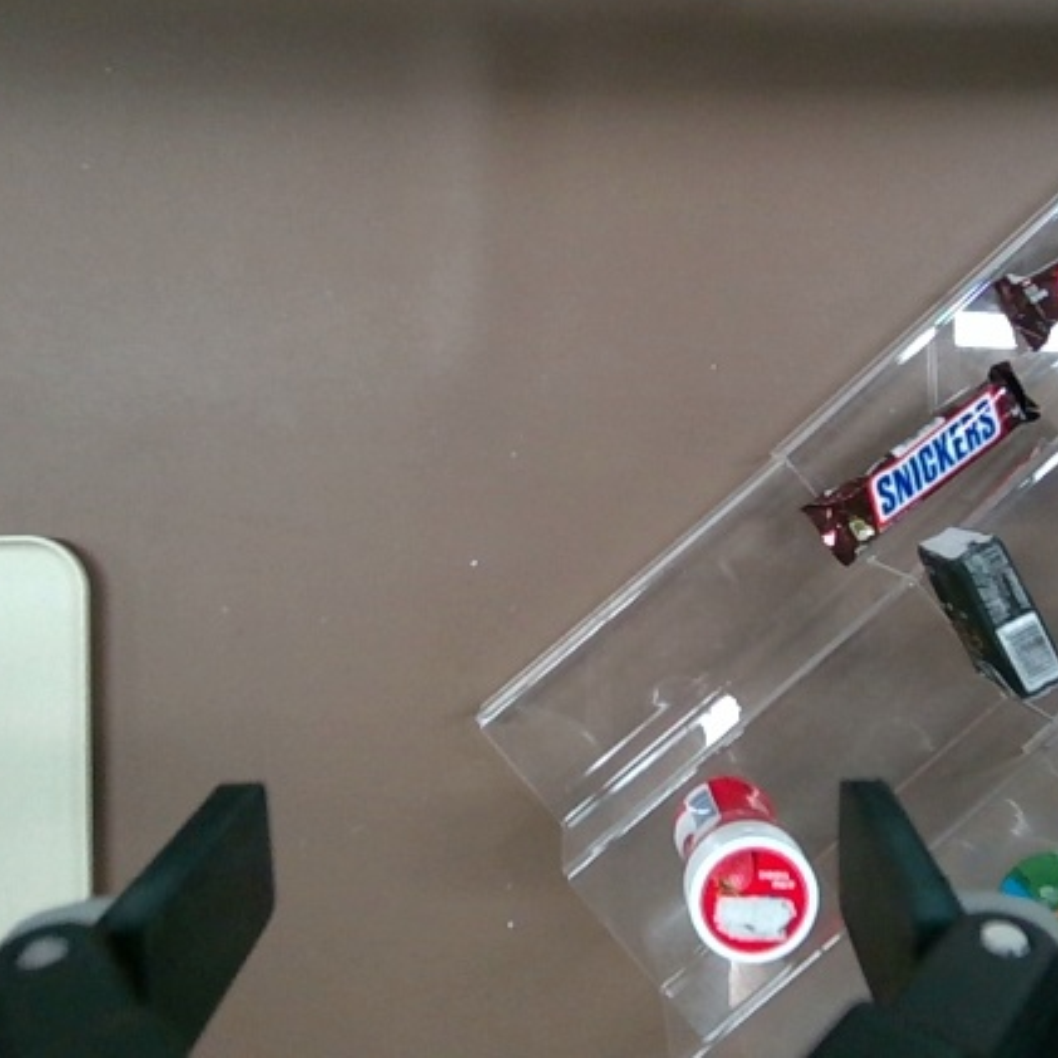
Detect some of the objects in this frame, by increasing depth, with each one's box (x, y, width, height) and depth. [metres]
white red-labeled bottle: [674, 777, 145, 186], 0.388 m
chocolate candy bar: [804, 362, 234, 203], 0.514 m

